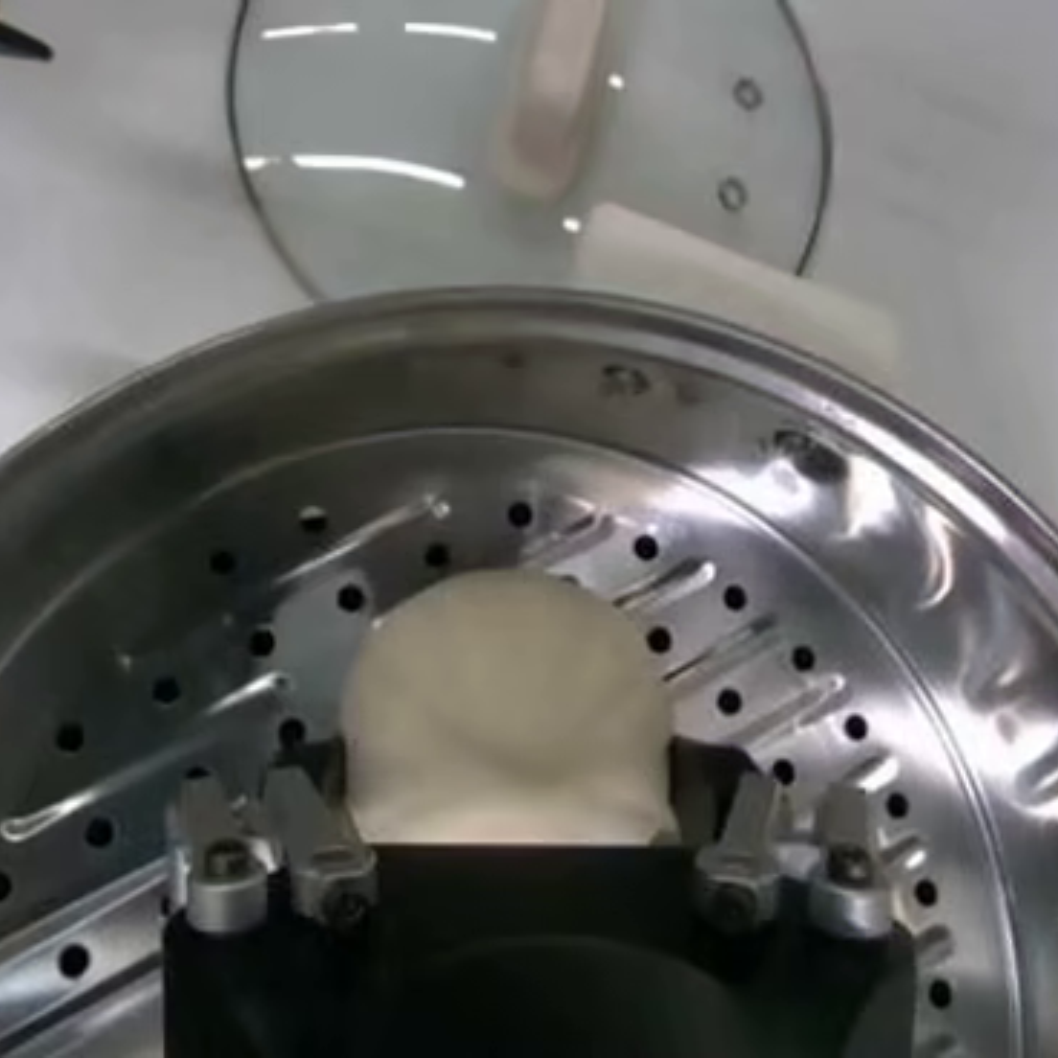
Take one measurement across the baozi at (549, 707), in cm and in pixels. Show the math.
True size ≈ 7.8 cm
Endpoints: (343, 707), (671, 707)
Size in the image = 671 − 343 = 328 px
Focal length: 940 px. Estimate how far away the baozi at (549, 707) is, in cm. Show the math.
Distance = focal length × true size / size in the image = 940 × 7.8 / 328 = 22.4 cm
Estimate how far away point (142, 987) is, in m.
0.22
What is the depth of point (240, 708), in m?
0.23
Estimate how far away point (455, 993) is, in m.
0.13
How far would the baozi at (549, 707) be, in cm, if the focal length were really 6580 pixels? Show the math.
Distance = focal length × true size / size in the image = 6580 × 7.8 / 328 = 156.5 cm
